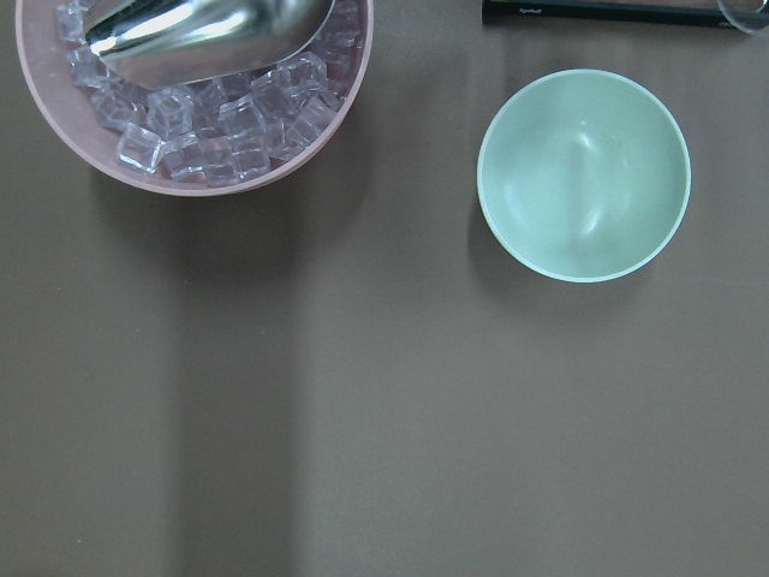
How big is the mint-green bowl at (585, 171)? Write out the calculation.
Actual size ≈ 13.6 cm
Edge pixels: (477, 176), (690, 176)
Apparent size = 690 - 477 = 213 px
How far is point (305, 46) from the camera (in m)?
0.322
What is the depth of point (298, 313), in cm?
40.4
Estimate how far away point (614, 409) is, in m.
0.407
